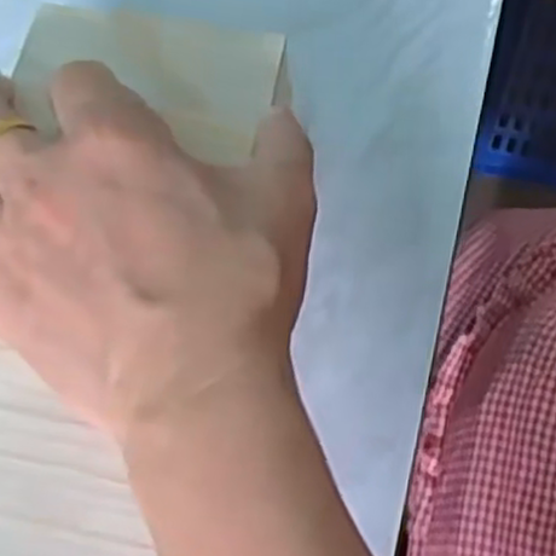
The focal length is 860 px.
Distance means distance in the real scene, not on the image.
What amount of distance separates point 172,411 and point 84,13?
18.1 cm

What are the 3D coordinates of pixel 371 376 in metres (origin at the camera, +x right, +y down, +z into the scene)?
(0.039, 0.039, 0.357)

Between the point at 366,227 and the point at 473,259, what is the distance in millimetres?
106

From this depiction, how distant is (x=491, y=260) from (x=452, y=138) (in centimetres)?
8.7

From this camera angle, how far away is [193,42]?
33.8 cm

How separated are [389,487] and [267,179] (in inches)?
5.33

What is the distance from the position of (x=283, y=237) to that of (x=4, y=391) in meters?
0.105

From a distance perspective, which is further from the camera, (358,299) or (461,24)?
(461,24)

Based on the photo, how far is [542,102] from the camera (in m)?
0.943

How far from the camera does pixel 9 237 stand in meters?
0.279

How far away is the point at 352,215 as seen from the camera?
38.1cm

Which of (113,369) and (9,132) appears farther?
(9,132)

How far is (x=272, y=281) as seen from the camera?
258mm

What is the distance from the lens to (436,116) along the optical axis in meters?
0.392

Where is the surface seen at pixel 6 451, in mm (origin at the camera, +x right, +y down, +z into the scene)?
(-83, 52, 293)

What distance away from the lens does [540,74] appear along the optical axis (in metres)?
0.903

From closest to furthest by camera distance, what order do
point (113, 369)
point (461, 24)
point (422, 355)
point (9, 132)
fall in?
point (113, 369)
point (9, 132)
point (422, 355)
point (461, 24)

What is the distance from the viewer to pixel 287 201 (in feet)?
0.910

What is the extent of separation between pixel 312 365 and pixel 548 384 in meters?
0.097

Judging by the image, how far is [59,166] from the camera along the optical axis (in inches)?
10.70

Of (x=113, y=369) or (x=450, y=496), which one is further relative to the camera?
(x=450, y=496)

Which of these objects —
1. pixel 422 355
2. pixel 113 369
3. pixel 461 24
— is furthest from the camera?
pixel 461 24

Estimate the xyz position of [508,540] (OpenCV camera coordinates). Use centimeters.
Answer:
(8.9, 10.0, 34.1)
